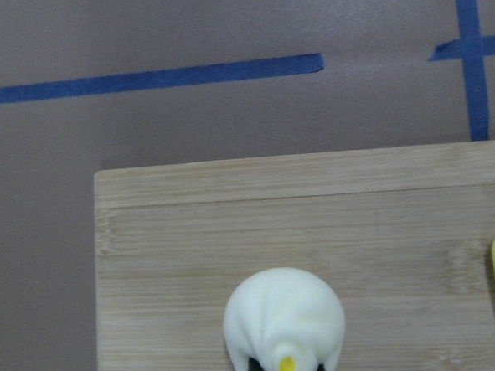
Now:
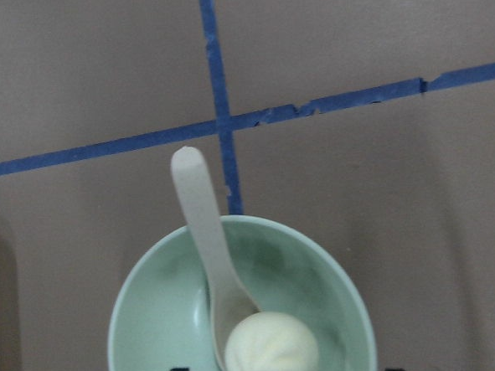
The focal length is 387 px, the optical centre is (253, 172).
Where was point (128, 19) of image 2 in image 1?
out of view
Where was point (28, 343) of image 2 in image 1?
out of view
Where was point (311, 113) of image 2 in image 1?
out of view
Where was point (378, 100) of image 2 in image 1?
out of view
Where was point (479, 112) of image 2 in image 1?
[18, 133]
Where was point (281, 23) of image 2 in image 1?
out of view
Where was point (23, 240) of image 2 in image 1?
out of view
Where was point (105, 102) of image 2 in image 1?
out of view
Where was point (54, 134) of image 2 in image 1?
out of view
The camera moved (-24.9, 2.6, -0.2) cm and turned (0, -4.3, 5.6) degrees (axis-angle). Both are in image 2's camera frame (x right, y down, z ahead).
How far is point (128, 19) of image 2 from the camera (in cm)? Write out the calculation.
Same point in image 1: out of view, so can't triangulate
Depth by eye ≈ 28.0 cm
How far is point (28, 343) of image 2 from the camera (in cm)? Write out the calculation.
Same point in image 1: out of view, so can't triangulate
Depth by eye ≈ 27.6 cm
